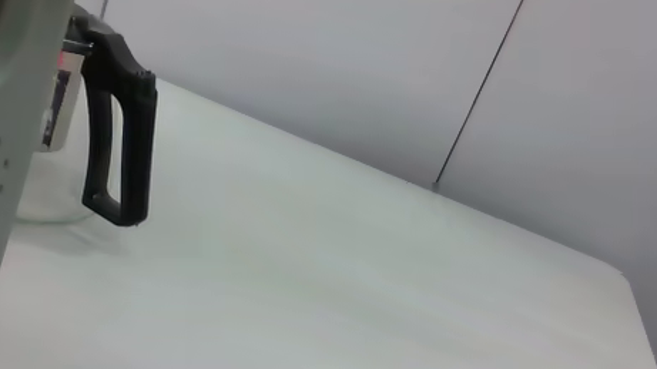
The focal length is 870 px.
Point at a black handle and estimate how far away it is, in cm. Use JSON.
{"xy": [113, 73], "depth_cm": 48.2}
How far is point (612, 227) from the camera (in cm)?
85.0
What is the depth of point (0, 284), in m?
0.458
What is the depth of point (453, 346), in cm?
56.6
